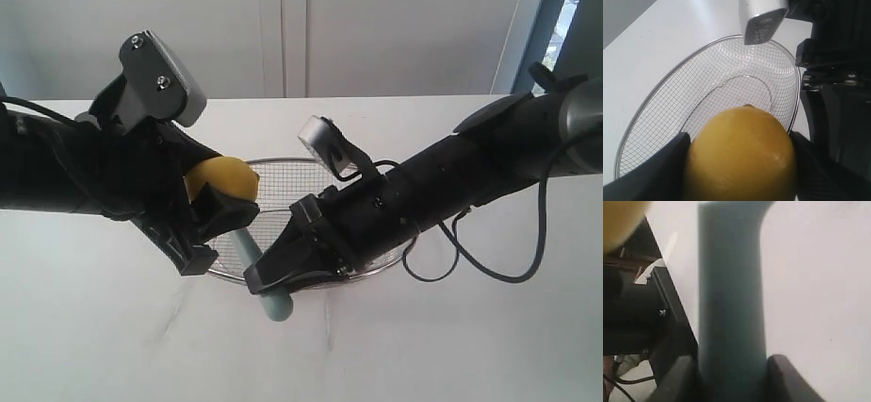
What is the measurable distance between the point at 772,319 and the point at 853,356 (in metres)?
0.09

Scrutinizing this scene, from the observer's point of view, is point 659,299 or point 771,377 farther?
point 659,299

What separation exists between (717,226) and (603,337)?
0.39 m

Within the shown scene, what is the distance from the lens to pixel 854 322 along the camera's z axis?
0.25 meters

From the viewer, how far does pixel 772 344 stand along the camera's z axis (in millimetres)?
313

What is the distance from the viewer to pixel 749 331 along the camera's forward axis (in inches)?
3.90

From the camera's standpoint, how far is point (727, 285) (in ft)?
0.32

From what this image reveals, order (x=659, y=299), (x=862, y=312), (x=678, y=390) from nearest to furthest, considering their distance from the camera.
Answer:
(x=678, y=390), (x=862, y=312), (x=659, y=299)

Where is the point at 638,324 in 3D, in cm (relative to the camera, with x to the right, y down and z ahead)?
(-12.5, 2.9, 46.5)

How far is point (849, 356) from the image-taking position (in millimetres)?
251

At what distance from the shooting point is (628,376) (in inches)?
22.55

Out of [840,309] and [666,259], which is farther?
[666,259]

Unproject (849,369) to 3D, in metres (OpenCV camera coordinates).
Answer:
(0.074, 0.045, 0.249)

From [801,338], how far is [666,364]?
0.748 ft

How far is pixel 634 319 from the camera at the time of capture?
1.507ft

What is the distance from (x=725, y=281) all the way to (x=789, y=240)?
0.726 ft

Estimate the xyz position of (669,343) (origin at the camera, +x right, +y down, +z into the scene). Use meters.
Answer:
(-0.083, 0.052, 0.456)

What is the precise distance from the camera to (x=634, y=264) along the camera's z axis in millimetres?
1768

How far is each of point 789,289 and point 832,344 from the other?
0.203 feet

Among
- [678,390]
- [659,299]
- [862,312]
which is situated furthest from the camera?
[659,299]

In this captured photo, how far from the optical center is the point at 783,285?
310 millimetres

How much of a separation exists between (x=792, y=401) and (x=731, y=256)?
0.04 metres
